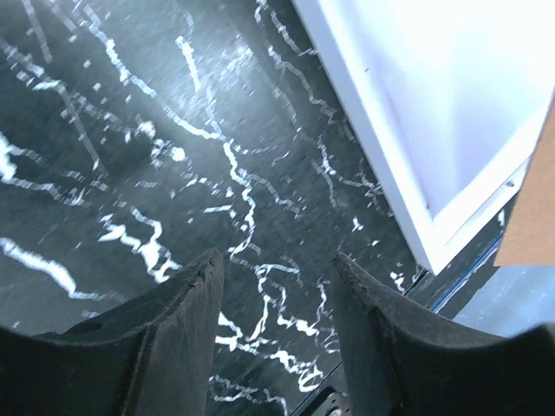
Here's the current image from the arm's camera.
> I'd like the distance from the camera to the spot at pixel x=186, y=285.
About 10.2 cm
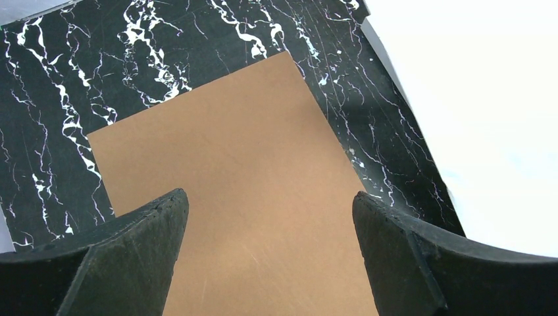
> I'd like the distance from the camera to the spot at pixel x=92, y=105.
About 39.1 cm
